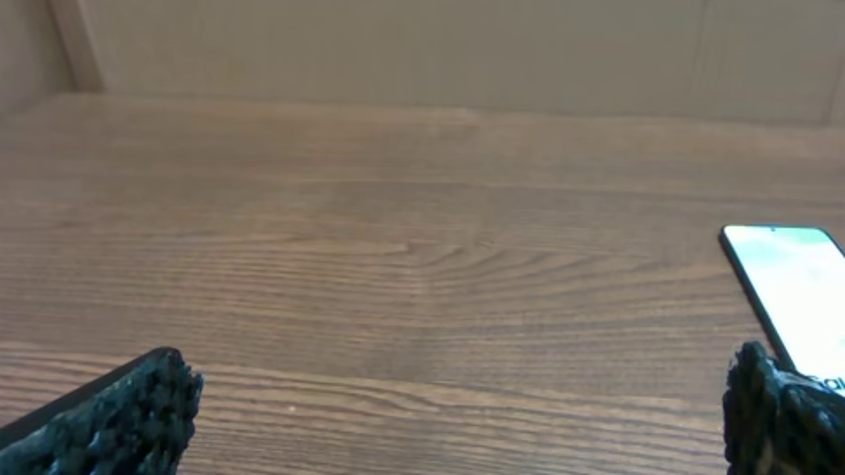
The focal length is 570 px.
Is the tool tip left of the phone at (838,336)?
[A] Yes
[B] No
[A] Yes
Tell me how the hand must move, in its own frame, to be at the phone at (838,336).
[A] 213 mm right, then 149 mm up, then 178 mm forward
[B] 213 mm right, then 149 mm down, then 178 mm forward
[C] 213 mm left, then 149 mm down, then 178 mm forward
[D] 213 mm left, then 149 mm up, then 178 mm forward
[B] 213 mm right, then 149 mm down, then 178 mm forward
